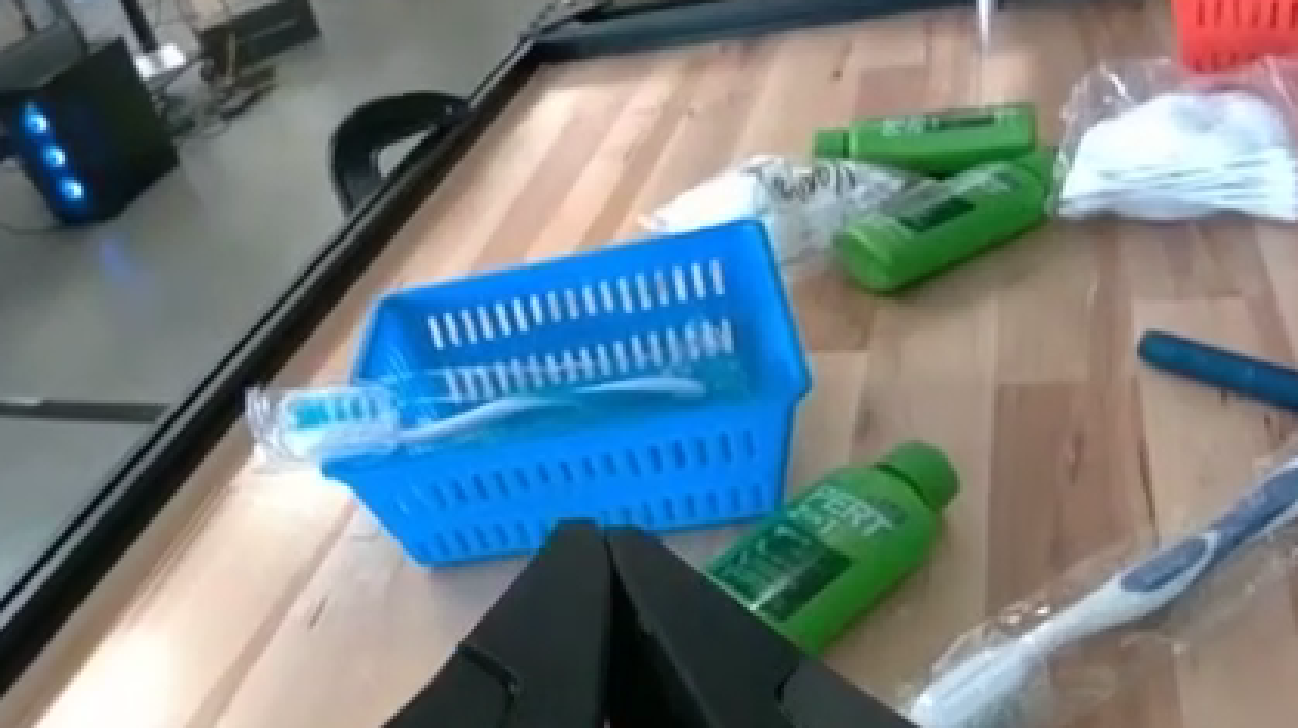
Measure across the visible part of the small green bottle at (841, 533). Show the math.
Real size ≈ 3.5 cm
Edge pixels: (807, 491), (888, 589)
Apparent size = √((888 − 807)² + (589 − 491)²) = 127 px
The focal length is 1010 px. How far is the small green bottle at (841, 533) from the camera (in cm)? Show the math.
Depth = focal length × real size / apparent size = 1010 × 3.5 / 127 = 27.8 cm
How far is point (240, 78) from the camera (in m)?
3.962
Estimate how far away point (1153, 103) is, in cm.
40.0
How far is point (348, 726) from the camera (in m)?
0.309
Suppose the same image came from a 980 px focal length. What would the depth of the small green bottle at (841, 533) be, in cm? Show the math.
Depth = focal length × real size / apparent size = 980 × 3.5 / 127 = 27.0 cm
